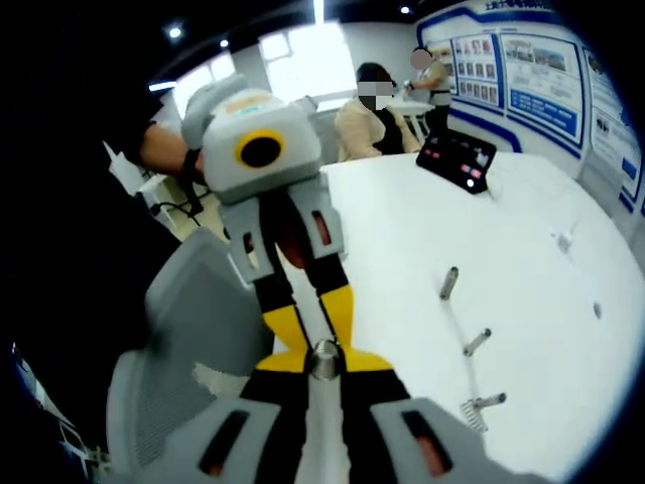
Please report the distance between the lens and point (471, 203). -> 39.1 cm
Between point (445, 223) and point (303, 211), how far is it? -> 33.6 cm
please estimate depth for point (377, 203) -> 45.4 cm
Check: point (303, 211) nearer than 20 cm to camera? Answer yes or no. -> yes
please estimate depth for point (325, 174) -> 15.0 cm
depth check: point (445, 223) vs point (414, 264), which is farther -> point (445, 223)
